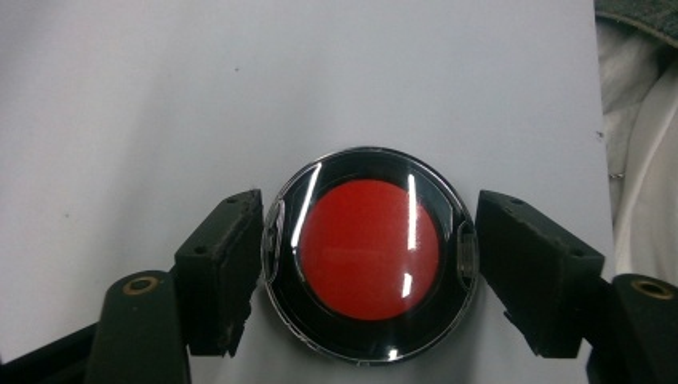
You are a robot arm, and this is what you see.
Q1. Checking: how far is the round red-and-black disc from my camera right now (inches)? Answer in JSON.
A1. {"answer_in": 3.3}

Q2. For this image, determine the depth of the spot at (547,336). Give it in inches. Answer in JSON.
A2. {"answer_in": 2.6}

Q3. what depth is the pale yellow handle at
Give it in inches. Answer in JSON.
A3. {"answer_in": null}

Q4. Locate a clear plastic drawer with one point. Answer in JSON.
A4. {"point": null}

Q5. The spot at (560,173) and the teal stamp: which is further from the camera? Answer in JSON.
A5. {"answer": null}

